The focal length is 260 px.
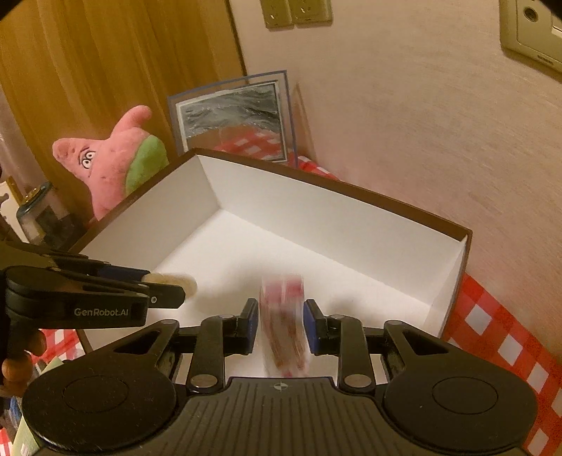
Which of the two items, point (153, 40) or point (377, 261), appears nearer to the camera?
point (377, 261)

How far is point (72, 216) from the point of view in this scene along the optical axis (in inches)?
15.77

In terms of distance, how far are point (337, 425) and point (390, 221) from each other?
18.9cm

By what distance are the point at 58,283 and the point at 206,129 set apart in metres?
0.39

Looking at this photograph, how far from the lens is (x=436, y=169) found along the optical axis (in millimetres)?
247

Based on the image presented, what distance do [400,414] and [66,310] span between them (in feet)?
0.45

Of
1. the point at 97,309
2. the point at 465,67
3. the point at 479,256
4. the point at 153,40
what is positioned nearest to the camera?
the point at 97,309

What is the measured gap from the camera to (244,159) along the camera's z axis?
0.938 ft

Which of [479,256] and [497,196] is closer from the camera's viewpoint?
[497,196]

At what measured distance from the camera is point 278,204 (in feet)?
0.98

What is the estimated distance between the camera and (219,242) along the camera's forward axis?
1.186 ft

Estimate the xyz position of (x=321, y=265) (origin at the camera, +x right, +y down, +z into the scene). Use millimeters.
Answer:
(47, 27, 305)

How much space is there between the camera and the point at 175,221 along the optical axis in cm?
35.3

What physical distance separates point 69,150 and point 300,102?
1.461ft

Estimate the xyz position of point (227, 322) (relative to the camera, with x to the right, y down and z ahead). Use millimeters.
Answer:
(-20, 30, 94)

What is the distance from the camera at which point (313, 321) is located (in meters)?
0.10

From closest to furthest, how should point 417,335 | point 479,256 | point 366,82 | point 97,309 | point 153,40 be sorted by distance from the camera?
point 417,335
point 97,309
point 479,256
point 366,82
point 153,40

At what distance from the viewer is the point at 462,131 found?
192 mm

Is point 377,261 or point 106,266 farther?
point 377,261

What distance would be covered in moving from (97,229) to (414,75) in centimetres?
39.4

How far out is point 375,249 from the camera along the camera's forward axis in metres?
0.24

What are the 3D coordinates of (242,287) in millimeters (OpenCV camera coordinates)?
(-45, 53, 306)

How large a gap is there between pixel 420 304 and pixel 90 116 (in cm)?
63.1
